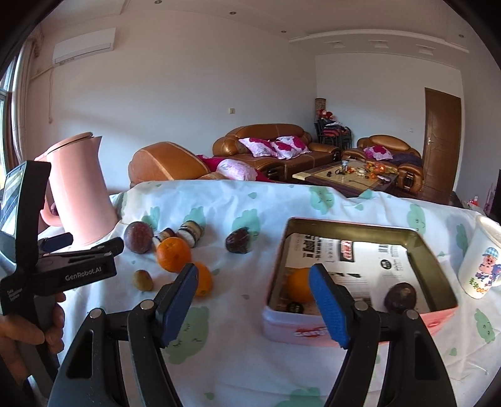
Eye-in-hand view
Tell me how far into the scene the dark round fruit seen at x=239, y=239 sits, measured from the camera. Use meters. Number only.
0.251
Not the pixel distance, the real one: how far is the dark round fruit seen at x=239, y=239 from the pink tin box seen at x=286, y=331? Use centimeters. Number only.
14.0
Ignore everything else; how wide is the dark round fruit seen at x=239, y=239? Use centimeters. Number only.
3.3
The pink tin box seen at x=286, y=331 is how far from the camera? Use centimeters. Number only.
13.5
